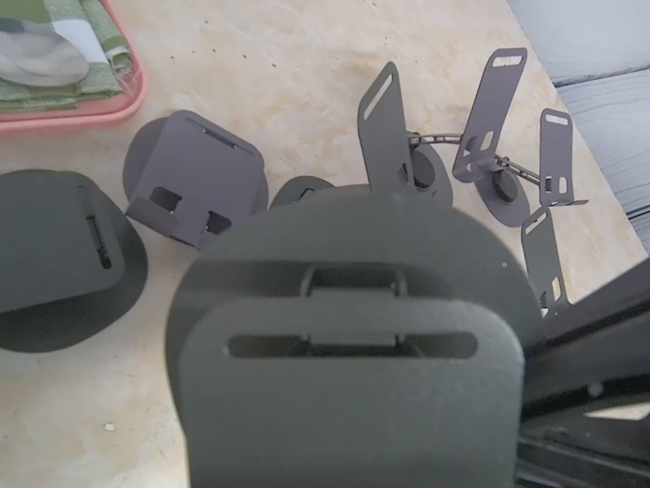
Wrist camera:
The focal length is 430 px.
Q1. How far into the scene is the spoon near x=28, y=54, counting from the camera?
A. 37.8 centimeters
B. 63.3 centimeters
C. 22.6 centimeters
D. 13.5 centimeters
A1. C

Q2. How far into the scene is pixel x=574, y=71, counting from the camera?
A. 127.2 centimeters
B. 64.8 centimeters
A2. B

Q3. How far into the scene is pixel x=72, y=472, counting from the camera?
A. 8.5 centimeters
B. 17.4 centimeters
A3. B

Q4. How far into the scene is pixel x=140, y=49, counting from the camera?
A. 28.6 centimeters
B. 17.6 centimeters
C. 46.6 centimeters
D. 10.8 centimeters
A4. A

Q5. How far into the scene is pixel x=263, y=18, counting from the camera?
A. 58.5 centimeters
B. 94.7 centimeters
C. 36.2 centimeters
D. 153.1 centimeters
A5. C

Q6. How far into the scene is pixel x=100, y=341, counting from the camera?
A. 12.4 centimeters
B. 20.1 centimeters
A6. B

